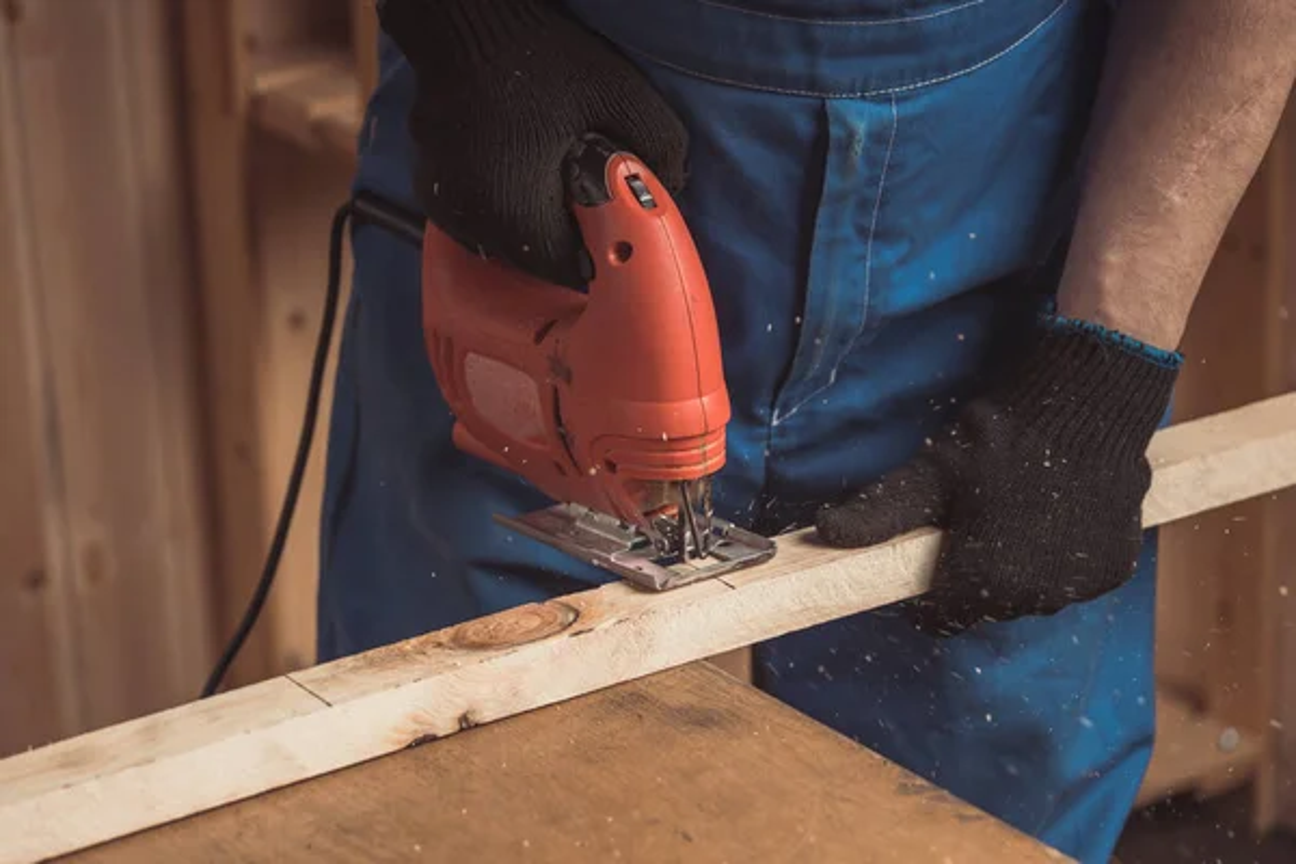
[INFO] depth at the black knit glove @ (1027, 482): 130 centimeters
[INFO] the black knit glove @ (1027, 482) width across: 10 centimeters
